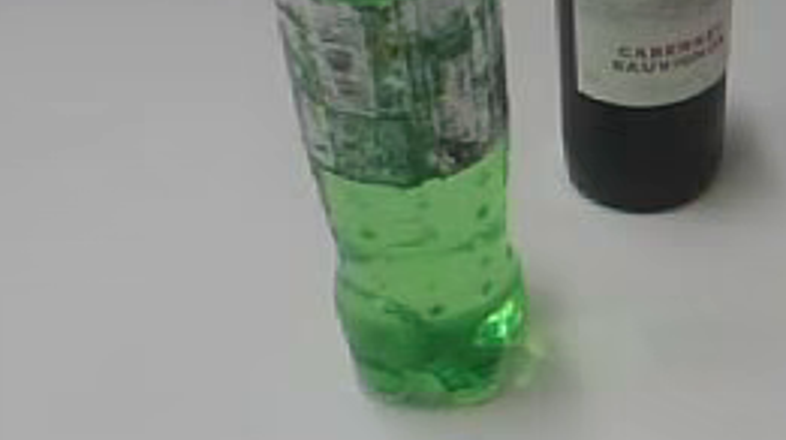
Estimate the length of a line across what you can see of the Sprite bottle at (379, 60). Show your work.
Actual size ≈ 5.7 cm
Edge pixels: (290, 67), (500, 51)
Apparent size = √((500 − 290)² + (67 − 51)²) = 211 px
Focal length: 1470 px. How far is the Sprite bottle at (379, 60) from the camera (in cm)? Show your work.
Depth = focal length × actual size / apparent size = 1470 × 5.7 / 211 = 39.7 cm
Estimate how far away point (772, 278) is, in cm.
53.6
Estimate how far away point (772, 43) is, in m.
0.642
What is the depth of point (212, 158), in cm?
59.7
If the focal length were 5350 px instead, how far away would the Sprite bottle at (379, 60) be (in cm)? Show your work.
Depth = focal length × actual size / apparent size = 5350 × 5.7 / 211 = 144.5 cm
